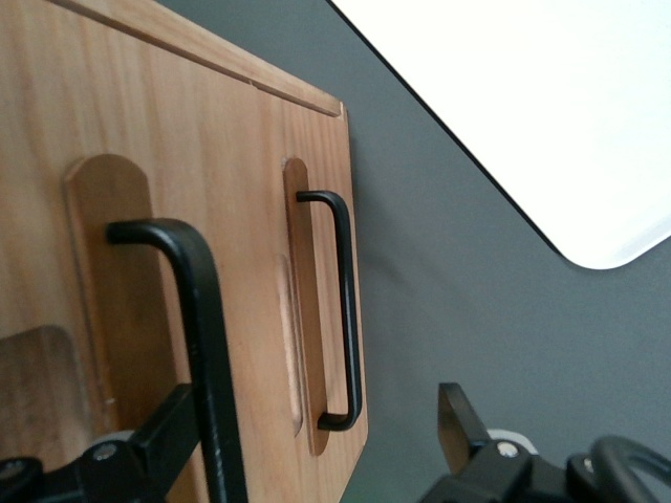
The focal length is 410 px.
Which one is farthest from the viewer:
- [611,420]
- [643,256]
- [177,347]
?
[611,420]

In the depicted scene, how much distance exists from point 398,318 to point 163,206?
0.287 m

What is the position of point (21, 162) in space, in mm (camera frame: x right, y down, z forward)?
(-85, -24, 107)

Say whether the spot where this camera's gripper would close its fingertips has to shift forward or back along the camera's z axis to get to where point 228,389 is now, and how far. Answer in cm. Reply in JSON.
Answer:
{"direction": "back", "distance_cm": 2.1}

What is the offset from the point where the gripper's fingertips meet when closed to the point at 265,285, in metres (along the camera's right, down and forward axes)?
(-0.032, -0.034, 0.073)

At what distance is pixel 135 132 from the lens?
0.143m

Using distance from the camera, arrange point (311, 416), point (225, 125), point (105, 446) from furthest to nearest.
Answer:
point (311, 416), point (225, 125), point (105, 446)

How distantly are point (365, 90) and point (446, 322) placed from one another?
228mm

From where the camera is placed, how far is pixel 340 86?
37.4 cm

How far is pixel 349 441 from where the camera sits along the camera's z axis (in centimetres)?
36.2

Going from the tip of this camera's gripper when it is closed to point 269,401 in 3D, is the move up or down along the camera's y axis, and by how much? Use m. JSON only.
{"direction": "down", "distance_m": 0.032}

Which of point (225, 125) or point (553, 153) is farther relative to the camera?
point (553, 153)

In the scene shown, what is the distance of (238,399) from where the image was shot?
19.8cm

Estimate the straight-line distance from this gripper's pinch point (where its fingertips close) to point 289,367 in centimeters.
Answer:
10.1

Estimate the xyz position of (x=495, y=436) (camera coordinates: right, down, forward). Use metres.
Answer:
(0.041, 0.049, 0.106)

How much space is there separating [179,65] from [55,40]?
0.176 ft

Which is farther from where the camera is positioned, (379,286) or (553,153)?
(379,286)

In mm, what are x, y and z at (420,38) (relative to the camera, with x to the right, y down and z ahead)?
(68, -181, 339)

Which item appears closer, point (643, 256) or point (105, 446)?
point (105, 446)

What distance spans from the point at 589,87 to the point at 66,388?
0.370 m

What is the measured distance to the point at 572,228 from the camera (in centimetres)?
32.7

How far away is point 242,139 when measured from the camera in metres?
0.209

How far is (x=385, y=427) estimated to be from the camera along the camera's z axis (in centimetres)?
42.5

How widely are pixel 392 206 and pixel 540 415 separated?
0.235 m

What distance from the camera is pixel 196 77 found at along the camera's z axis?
17.5cm

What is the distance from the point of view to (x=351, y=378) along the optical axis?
10.80 inches

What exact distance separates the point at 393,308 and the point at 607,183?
209 mm
